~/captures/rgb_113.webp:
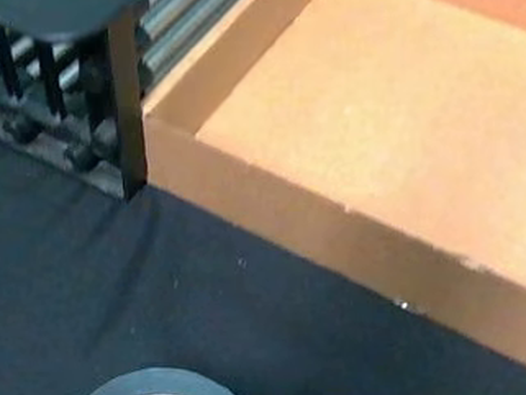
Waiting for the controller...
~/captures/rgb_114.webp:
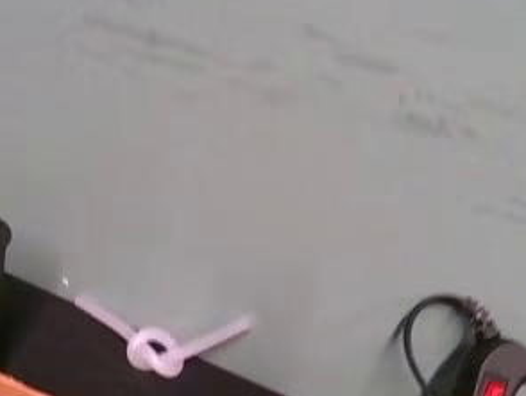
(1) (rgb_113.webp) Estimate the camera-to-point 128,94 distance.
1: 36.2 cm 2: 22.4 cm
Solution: 2: 22.4 cm
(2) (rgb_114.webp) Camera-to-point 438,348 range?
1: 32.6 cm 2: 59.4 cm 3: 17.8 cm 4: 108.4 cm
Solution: 1: 32.6 cm
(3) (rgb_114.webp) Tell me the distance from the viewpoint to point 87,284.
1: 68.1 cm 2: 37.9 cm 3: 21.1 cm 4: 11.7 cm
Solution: 2: 37.9 cm
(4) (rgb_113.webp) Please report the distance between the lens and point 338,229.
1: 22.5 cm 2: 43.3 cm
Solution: 1: 22.5 cm
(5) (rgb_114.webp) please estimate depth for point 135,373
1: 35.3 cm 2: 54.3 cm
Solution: 1: 35.3 cm
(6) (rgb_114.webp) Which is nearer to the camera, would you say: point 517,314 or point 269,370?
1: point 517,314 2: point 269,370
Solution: 1: point 517,314
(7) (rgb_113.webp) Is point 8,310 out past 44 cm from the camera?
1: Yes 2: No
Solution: 2: No
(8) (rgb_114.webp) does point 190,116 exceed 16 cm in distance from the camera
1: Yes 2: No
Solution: 1: Yes
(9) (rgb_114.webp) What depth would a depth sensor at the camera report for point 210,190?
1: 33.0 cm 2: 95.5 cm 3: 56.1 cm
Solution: 1: 33.0 cm
